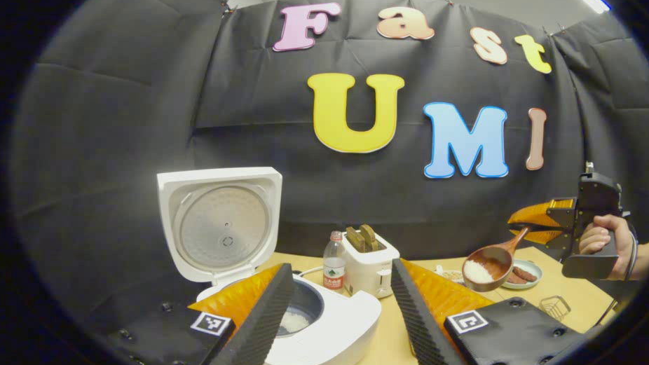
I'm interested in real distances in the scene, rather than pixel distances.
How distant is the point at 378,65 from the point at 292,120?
1.391 feet

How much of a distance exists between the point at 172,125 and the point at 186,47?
40.4cm

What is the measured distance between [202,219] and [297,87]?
674 mm

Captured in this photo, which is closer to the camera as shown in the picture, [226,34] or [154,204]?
[154,204]

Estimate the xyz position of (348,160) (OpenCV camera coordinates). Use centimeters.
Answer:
(8.8, -9.3, 81.4)

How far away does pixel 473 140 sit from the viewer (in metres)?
0.731

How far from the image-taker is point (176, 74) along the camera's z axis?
0.661 metres

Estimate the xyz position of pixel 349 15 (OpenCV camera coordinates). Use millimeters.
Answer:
(92, -848, 734)

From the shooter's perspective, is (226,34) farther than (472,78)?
Yes

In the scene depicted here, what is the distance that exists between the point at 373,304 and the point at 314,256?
591 mm

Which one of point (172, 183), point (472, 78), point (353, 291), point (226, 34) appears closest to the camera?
point (172, 183)

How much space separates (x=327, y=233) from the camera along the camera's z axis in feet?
2.842

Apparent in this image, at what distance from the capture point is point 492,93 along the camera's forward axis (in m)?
0.690

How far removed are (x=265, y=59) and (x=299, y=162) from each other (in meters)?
0.532

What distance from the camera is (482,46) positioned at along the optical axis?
2.147 feet

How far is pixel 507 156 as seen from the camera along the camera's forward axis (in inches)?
27.99

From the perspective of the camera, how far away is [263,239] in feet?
1.659

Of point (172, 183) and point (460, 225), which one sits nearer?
point (172, 183)

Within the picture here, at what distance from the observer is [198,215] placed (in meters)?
0.348

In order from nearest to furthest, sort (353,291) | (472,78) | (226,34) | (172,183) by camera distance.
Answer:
(172,183), (353,291), (472,78), (226,34)

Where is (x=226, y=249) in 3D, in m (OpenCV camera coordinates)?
(-0.210, 0.164, 0.426)

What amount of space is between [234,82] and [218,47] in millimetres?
280

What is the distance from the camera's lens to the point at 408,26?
70.6cm
